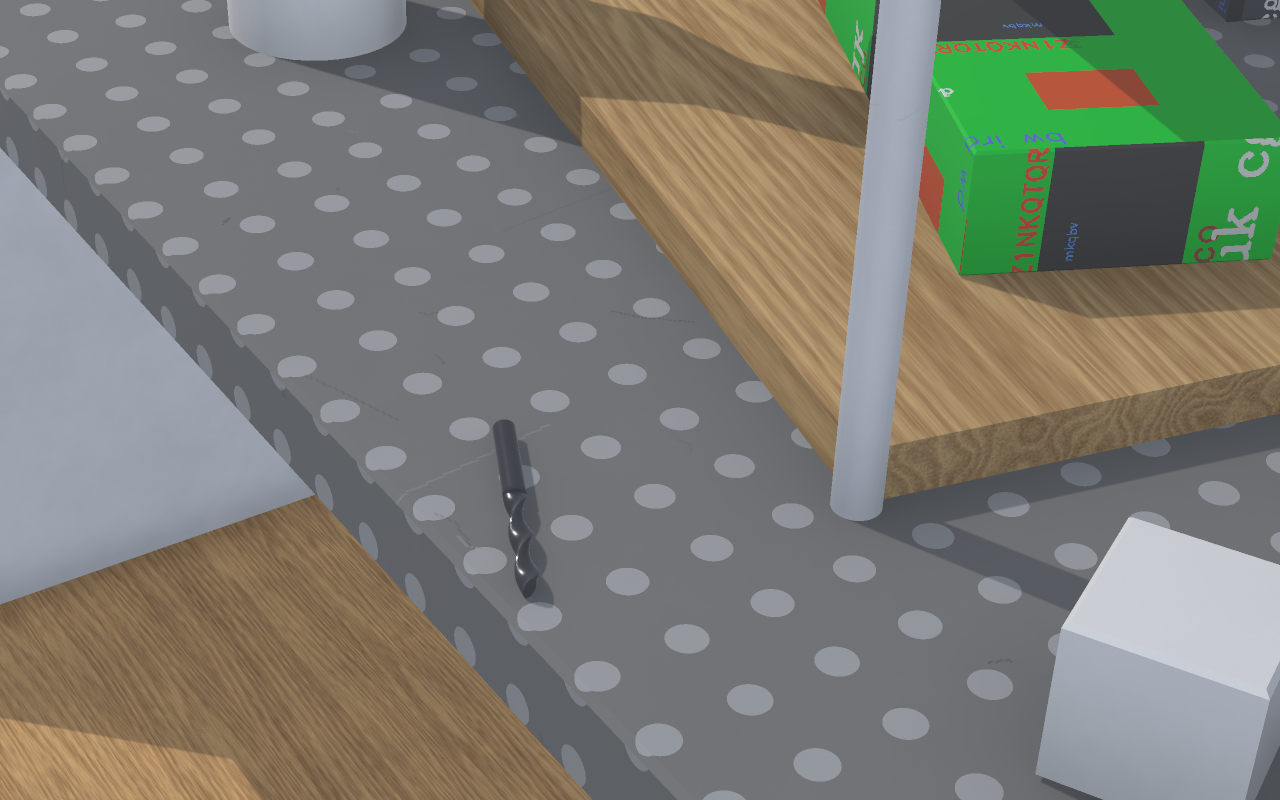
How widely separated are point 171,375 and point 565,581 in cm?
107.4

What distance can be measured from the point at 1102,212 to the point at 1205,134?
3.4 centimetres

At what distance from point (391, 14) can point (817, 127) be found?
160mm

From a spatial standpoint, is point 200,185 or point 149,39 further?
point 149,39

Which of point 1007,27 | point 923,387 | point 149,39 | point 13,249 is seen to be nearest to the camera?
point 923,387

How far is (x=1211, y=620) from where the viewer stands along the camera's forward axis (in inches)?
18.30

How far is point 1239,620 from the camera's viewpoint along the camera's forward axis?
465 millimetres

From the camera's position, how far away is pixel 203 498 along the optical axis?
5.365 ft

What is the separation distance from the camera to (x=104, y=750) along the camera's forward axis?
4.800 ft

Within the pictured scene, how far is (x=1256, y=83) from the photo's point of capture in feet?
2.516

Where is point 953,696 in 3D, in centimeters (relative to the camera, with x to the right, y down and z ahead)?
(6.9, 6.6, 50.8)

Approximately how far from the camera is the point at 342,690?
4.978ft

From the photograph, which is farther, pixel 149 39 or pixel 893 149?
pixel 149 39

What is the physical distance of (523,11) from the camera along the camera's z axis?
2.481 feet

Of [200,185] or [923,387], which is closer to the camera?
[923,387]

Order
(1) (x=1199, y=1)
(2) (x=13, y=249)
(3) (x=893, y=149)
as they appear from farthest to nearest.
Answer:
(2) (x=13, y=249) > (1) (x=1199, y=1) > (3) (x=893, y=149)

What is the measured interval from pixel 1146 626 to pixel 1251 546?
105mm

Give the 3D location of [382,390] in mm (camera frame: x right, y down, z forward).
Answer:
(-67, -2, 599)

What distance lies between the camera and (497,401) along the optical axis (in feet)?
1.959

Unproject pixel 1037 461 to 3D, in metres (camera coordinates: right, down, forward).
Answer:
(0.100, 0.016, 0.580)

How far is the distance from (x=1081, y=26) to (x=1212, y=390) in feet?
0.442

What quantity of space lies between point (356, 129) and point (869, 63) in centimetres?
16.1

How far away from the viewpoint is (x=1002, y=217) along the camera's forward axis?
616 millimetres
